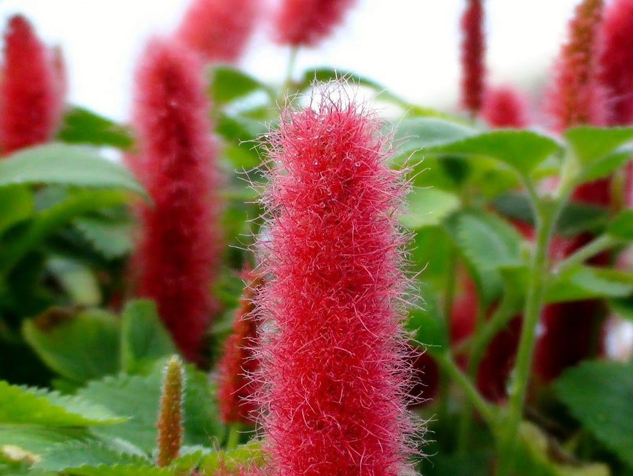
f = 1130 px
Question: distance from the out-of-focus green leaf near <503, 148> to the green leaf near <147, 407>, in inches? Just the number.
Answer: 3.3

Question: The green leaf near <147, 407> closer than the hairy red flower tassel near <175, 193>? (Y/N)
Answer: Y

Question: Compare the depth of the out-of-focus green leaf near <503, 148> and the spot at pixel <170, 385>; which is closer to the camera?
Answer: spot at pixel <170, 385>

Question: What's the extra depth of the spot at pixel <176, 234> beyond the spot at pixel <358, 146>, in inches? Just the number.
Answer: 3.0

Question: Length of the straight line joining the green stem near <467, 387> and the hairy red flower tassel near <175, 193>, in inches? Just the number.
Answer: 2.7

